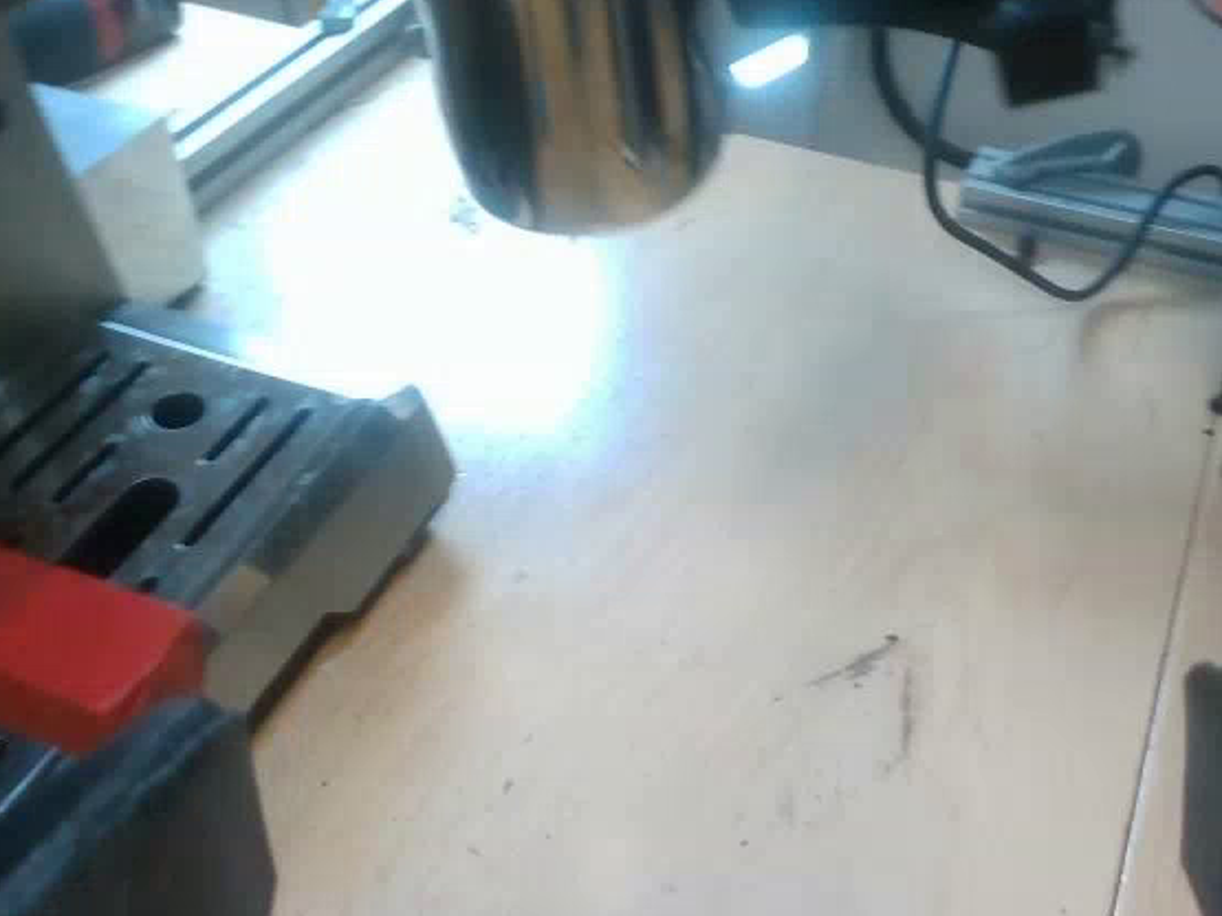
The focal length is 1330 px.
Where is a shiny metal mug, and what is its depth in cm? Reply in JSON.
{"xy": [569, 14], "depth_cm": 32.6}
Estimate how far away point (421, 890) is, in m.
0.380
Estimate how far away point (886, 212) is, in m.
0.638
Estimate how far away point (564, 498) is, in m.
0.496
